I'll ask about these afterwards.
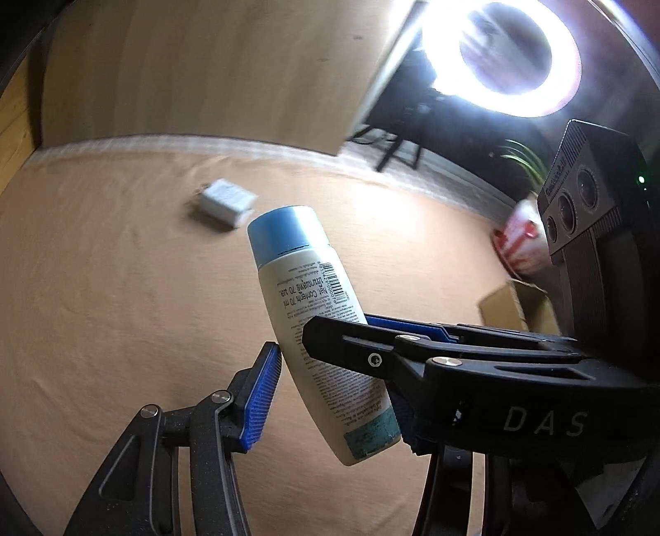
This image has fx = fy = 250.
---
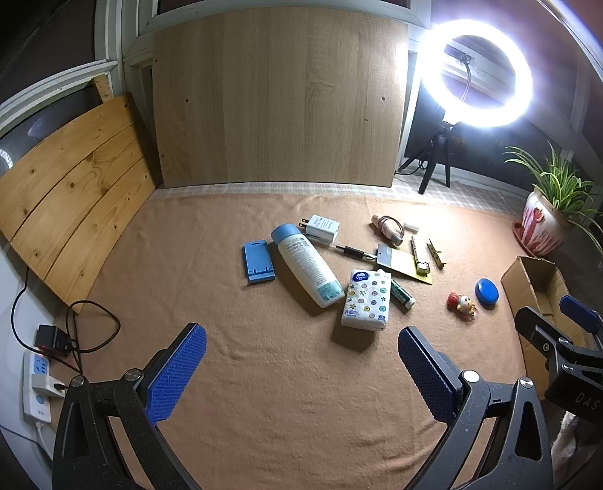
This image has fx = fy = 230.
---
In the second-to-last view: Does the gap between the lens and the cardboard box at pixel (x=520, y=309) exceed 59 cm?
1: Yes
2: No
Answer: 2
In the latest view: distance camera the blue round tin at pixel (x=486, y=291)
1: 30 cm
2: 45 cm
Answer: 1
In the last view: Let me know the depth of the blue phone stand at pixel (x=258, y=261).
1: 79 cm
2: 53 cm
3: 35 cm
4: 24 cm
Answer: 3
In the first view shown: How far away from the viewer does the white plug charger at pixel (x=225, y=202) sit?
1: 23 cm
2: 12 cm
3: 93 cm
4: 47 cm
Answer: 1
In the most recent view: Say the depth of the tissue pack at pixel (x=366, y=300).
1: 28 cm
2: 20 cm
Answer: 1
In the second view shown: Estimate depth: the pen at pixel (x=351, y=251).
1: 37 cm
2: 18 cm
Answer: 1
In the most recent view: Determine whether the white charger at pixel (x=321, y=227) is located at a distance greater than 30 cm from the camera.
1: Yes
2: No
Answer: 1
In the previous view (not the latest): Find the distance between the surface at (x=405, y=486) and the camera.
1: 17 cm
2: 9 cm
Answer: 1
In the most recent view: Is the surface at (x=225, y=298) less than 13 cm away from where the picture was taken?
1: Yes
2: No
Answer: 2
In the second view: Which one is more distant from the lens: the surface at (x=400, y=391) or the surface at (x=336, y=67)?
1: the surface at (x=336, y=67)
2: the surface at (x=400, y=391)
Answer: 1
